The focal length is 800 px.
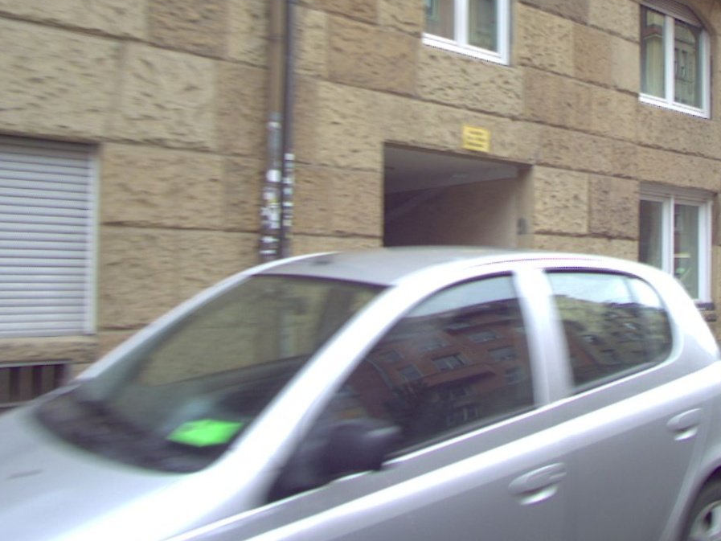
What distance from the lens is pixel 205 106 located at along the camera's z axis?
21.8ft

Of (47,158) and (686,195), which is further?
(686,195)

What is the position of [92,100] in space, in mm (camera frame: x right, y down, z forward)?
(-1988, -1224, 6134)

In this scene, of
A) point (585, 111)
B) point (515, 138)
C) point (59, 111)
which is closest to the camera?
point (59, 111)

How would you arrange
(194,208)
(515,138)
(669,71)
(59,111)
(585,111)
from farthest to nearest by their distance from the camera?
(669,71), (585,111), (515,138), (194,208), (59,111)

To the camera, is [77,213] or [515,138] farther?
[515,138]

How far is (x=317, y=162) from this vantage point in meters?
7.30

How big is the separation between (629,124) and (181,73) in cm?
607

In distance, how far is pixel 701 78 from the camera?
11817 mm

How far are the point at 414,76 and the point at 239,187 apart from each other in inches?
88.9

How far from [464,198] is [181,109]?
448 centimetres

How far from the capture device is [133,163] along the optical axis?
20.8ft

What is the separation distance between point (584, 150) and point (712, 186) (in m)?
2.95

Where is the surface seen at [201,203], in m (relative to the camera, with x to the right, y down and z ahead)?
(-1.28, -0.53, 6.62)

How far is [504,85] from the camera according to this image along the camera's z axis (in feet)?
28.4

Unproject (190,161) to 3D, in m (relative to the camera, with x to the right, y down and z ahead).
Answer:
(-1.36, -0.85, 6.59)

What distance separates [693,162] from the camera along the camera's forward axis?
10.9 meters

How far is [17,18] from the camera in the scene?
5828 millimetres

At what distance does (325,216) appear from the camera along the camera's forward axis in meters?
7.32

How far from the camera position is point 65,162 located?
6171 mm

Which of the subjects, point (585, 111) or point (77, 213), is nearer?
point (77, 213)

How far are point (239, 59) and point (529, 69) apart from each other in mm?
3648

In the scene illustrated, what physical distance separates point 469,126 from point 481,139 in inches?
8.2
